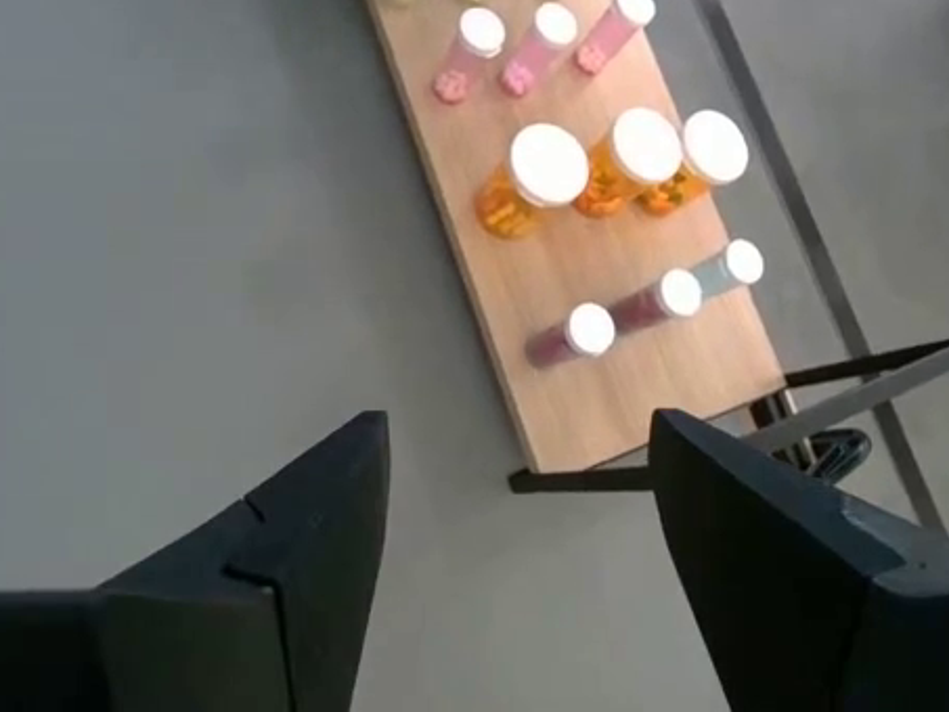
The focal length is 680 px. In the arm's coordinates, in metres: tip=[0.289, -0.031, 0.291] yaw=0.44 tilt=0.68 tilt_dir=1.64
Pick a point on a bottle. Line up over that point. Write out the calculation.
Bottle: at (635, 153)
Where the gripper would land: (338, 500)
Error right in the image ≈ 0.141 m
Error up in the image ≈ 0.185 m
Image right, in the arm's axes = (cos(yaw), sin(yaw)) = (cos(0.44), sin(0.44)) = (0.905, 0.426)
Image up, in the arm's axes = (-sin(yaw), cos(yaw)) = (-0.426, 0.905)
Move = error right × image right + error up × image up = 0.141 × (0.905, 0.426) + 0.185 × (-0.426, 0.905) = (0.049, 0.227) m
New position = tip + move = (0.289, -0.031) + (0.049, 0.227) = (0.338, 0.196) m
Distance to move = √(0.049² + 0.227²) = 0.232 m
Lined up already (within 0.02 m)? 0.232 ≥ 0.02, so no
